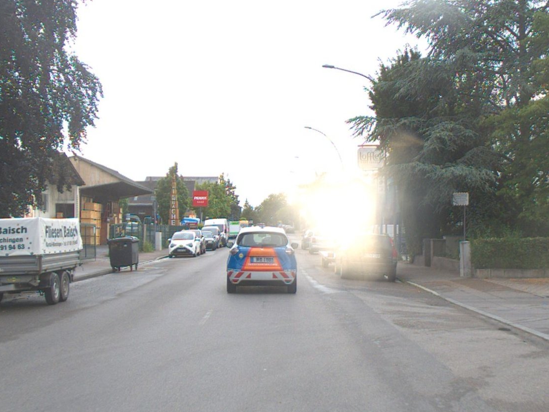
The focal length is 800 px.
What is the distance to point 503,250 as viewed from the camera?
2404 cm

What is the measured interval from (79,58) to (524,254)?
595 inches

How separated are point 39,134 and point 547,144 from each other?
1596 centimetres

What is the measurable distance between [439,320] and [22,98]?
44.3 feet

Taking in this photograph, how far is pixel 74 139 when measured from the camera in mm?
23910

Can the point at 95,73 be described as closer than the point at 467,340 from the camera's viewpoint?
No

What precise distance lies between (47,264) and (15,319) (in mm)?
1714

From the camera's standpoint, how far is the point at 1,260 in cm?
1619

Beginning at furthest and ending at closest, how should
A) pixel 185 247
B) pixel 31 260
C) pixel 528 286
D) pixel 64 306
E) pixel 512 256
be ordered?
pixel 185 247
pixel 512 256
pixel 528 286
pixel 64 306
pixel 31 260

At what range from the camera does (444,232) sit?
109 ft

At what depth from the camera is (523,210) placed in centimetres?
2925

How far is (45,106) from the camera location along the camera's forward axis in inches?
903

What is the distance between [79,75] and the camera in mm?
26360

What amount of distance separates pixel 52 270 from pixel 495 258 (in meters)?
13.6

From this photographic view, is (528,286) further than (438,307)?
Yes

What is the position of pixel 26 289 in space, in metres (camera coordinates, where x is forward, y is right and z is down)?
(16.58, -5.11, 1.65)

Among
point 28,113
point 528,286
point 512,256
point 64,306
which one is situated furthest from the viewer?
point 512,256

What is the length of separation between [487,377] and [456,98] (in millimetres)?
24678

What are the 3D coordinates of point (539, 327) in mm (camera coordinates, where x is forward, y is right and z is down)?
(13144, 4404, 1929)

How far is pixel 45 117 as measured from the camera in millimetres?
22959

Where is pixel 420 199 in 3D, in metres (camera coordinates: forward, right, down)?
(32.55, 5.97, -0.24)

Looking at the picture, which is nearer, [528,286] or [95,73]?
[528,286]

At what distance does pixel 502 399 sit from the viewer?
289 inches
